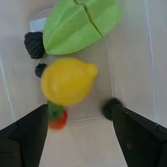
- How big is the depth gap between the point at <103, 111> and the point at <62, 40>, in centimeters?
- ~4.6 cm
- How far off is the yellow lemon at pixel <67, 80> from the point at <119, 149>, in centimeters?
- ~11.0 cm
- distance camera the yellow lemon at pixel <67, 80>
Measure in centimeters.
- ~12.8 cm
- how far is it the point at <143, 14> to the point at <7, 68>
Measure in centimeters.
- ~15.7 cm
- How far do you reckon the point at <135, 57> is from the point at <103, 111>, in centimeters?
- ~6.9 cm
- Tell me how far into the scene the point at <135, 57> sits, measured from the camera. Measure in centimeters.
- ~16.9 cm
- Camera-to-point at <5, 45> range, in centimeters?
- ~15.6 cm
